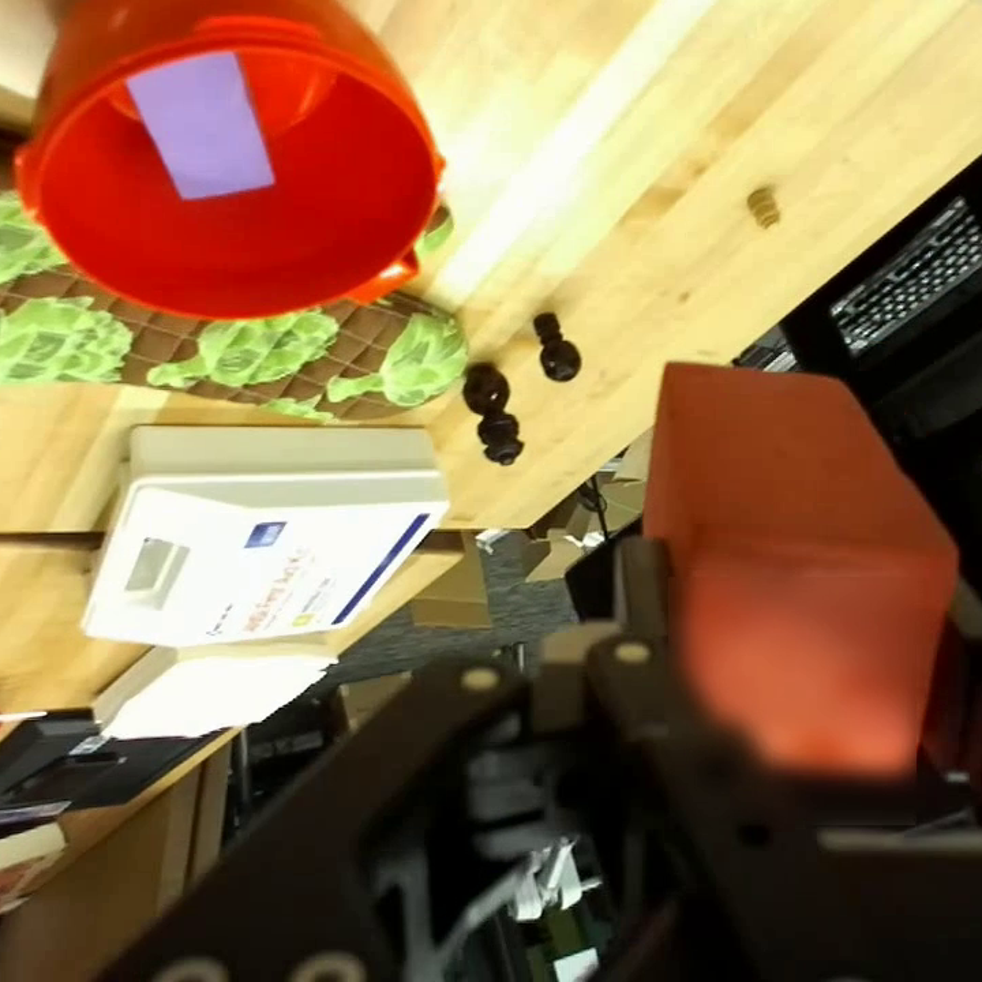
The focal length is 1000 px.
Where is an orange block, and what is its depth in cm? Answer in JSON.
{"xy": [804, 478], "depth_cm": 16.3}
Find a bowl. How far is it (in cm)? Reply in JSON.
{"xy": [326, 205], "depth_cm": 40.3}
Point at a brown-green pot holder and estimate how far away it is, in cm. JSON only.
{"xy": [55, 340], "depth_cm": 45.8}
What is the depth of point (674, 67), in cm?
45.6
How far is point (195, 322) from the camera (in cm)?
49.9
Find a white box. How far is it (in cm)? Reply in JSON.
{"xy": [270, 546], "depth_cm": 64.5}
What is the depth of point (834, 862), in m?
0.09
